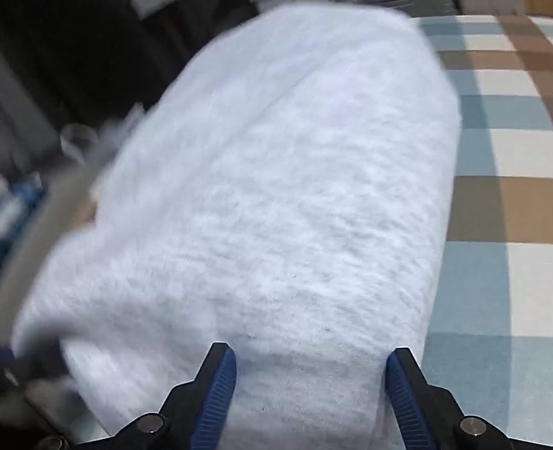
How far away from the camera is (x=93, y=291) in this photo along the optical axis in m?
0.145

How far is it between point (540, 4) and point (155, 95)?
7.304ft

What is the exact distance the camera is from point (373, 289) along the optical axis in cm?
12.2

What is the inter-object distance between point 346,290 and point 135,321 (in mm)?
86

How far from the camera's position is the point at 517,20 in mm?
418

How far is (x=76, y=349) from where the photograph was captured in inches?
5.64

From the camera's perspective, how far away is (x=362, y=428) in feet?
0.327

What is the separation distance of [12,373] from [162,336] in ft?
0.413

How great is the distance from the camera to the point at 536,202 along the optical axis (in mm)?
207

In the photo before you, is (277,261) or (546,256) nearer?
(277,261)

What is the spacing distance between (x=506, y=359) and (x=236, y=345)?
0.141m

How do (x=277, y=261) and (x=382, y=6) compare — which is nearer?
(x=277, y=261)

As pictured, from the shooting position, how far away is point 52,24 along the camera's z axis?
1.695 m

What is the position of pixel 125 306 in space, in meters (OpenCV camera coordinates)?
(-0.064, 0.032, 0.139)

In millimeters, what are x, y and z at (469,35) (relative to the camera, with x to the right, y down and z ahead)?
(272, -289, 419)

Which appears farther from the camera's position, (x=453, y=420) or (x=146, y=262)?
(x=146, y=262)

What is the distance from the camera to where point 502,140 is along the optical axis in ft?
0.846
